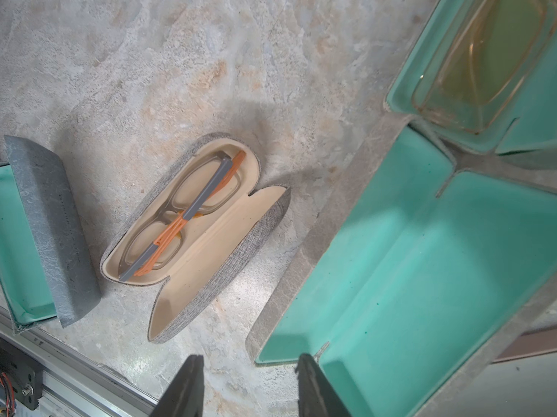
For alignment with the lid at (504, 76), the direction of travel is right.
From the hand camera's perspective, the lid at (504, 76) is offset from the gripper centerline by 9 centimetres up.
Ignoring sideways offset, the lid at (504, 76) is ahead of the fingertips along the gripper's pointing direction by 9 centimetres.
